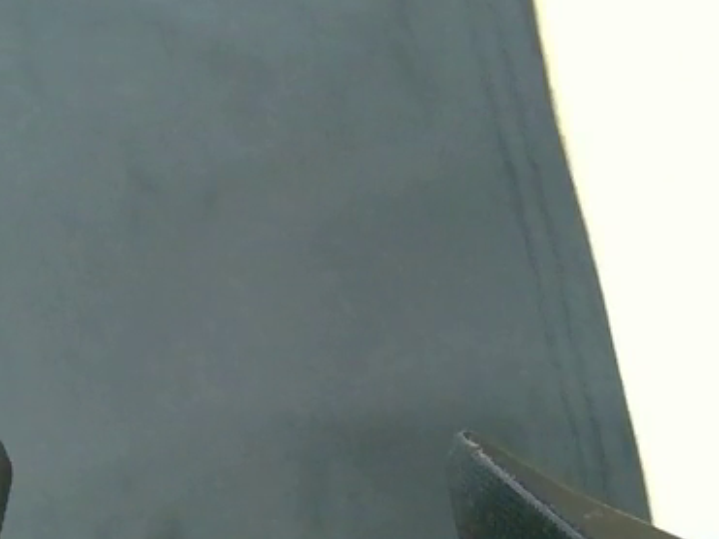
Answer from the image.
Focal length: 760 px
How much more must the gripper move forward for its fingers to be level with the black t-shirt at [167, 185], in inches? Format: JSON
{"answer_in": 5.9}
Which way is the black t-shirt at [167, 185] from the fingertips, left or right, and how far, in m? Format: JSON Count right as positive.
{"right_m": -0.025}
